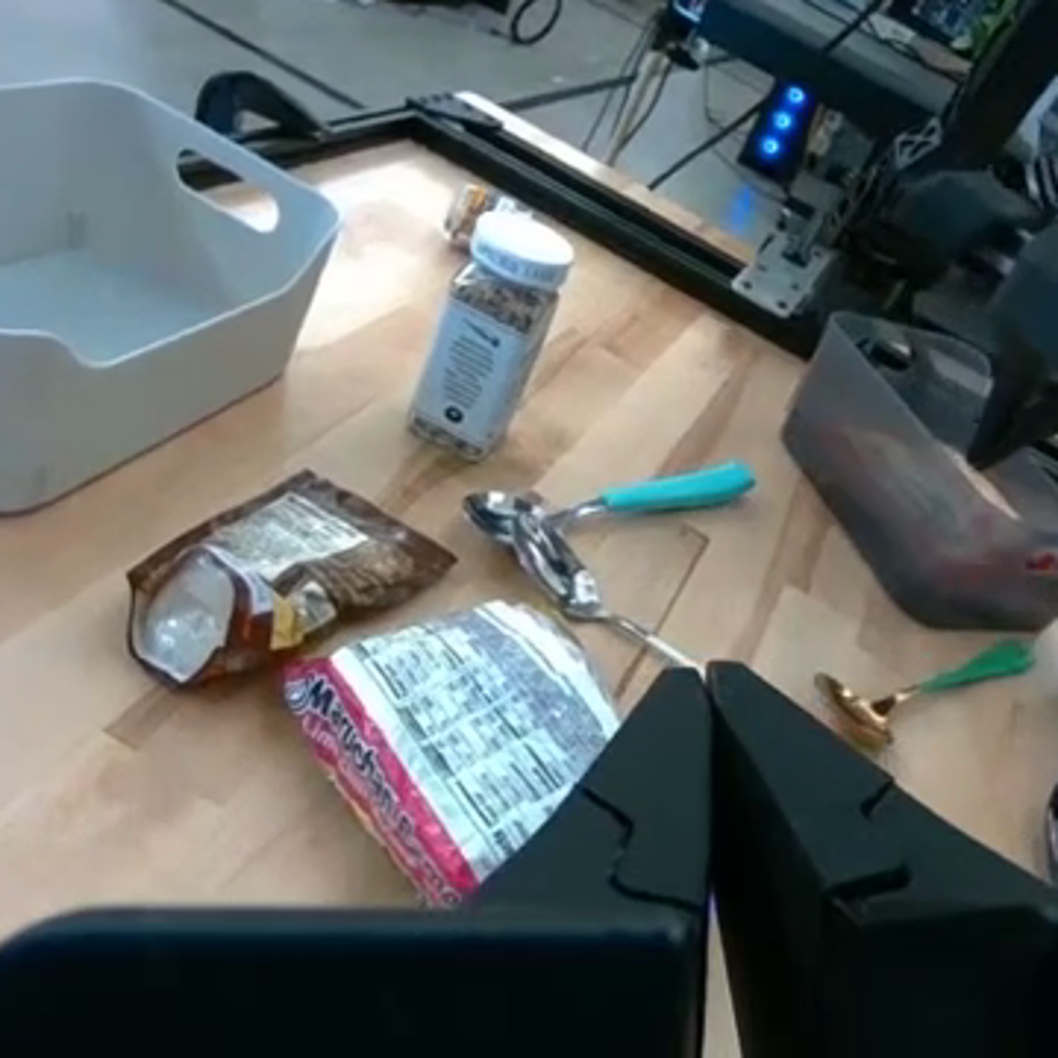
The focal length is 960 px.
### In a photo editor, should I drag the small bottle at (501, 295) left or right to bring it horizontally closer to the brown packet at (304, 559)?
left

### Suppose something hits the brown packet at (304, 559) on the side next to the small bottle at (501, 295). Does the brown packet at (304, 559) move left or right in the image?
left

